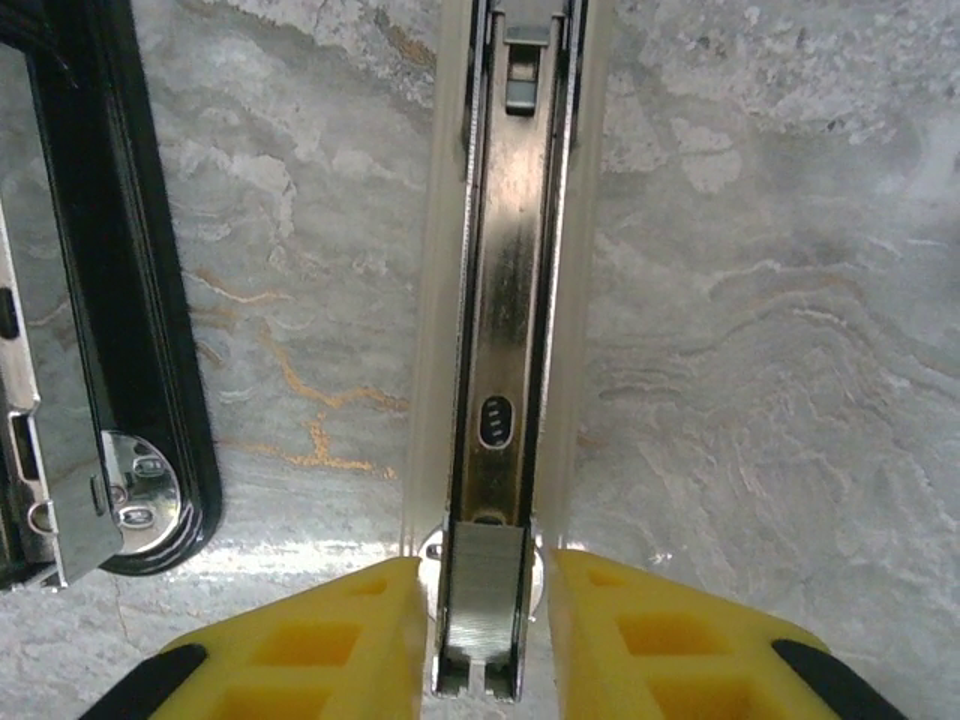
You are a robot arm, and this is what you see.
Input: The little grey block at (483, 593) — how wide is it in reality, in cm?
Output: 1.2 centimetres
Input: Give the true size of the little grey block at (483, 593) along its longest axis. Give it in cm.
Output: 2.6 centimetres
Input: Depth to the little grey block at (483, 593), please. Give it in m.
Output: 0.102 metres
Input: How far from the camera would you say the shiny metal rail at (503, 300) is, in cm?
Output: 9.7 centimetres
